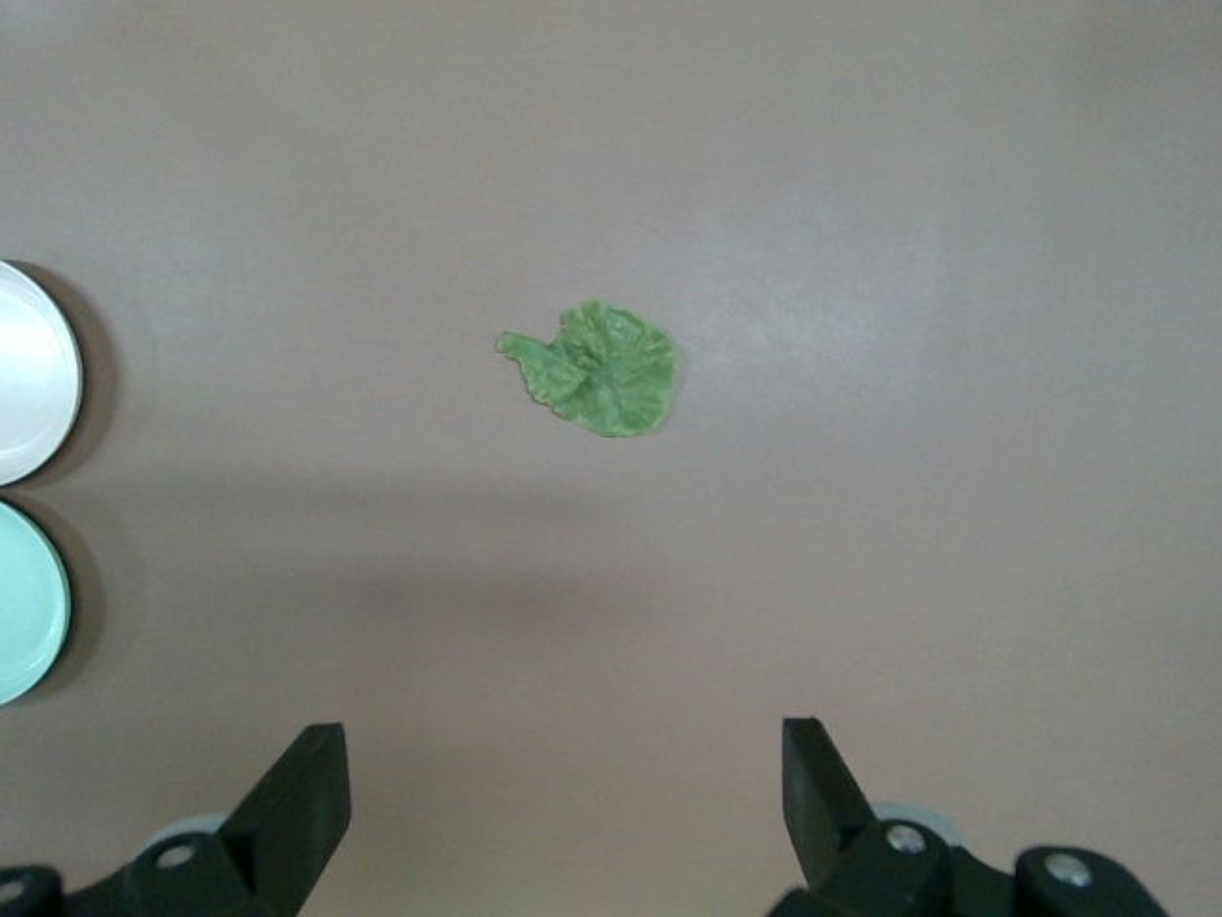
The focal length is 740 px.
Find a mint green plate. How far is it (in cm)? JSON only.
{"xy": [25, 598], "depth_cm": 64.0}
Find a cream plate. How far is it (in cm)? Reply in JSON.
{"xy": [29, 373], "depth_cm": 62.6}
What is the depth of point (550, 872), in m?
0.66
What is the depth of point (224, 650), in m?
0.66
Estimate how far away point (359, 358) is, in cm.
62.5
